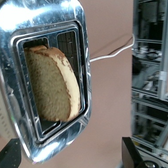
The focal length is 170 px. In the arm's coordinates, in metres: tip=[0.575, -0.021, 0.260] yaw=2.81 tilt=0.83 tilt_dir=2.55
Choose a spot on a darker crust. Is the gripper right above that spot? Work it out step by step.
Darker crust: pixel (52, 84)
Spot straight below the gripper: (27, 112)
Offset right in the picture ≈ 0.031 m
Offset up in the picture ≈ 0.034 m
Picture right, in the arm's axes = (cos(yaw), sin(yaw)) = (cos(2.81), sin(2.81)) = (-0.946, 0.326)
Picture up, in the arm's axes = (-sin(yaw), cos(yaw)) = (-0.326, -0.946)
Move = offset right × picture right + offset up × picture up = 0.031 × (-0.946, 0.326) + 0.034 × (-0.326, -0.946) = (-0.040, -0.022) m
Goal = tip + move = (0.575, -0.021) + (-0.040, -0.022) = (0.535, -0.043) m
Length of the move = √((-0.040)² + (-0.022)²) = 0.046 m
Lined up (within 0.02 m)? 0.046 ≥ 0.02, so no
